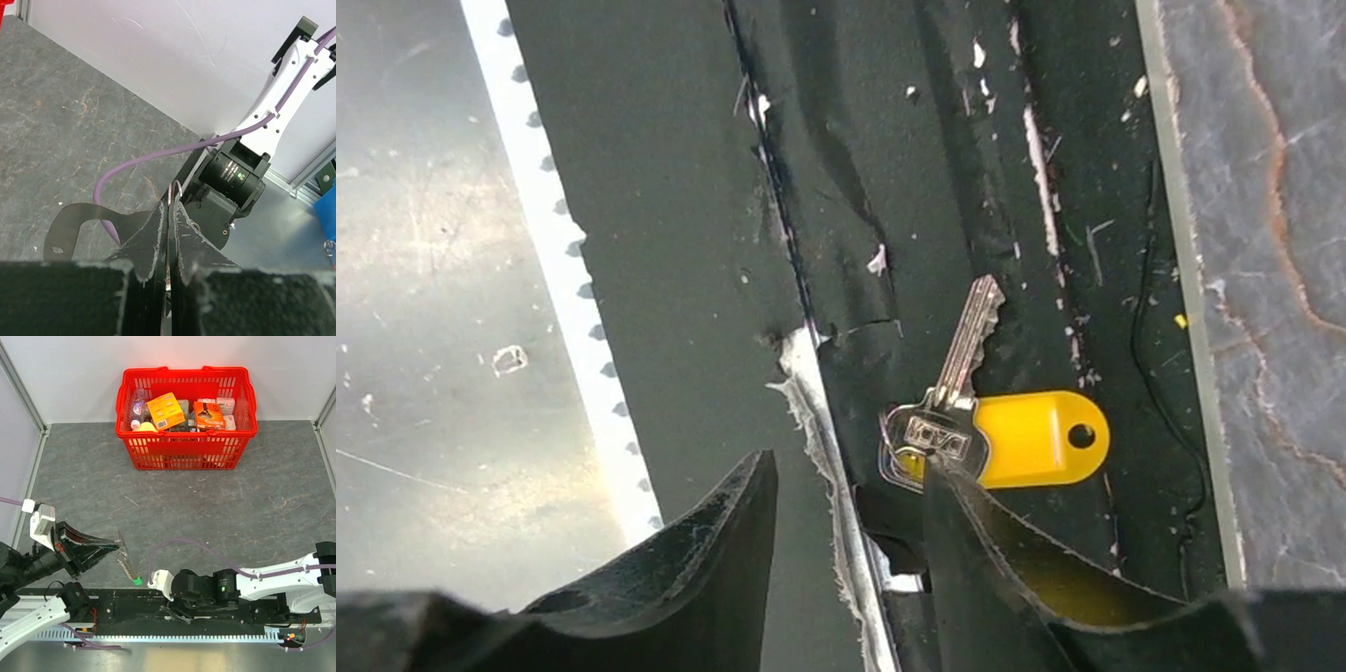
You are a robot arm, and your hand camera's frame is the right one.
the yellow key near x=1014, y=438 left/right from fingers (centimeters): right 3.9
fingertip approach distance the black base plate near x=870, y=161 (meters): 0.058
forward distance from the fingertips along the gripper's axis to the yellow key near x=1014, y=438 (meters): 0.012
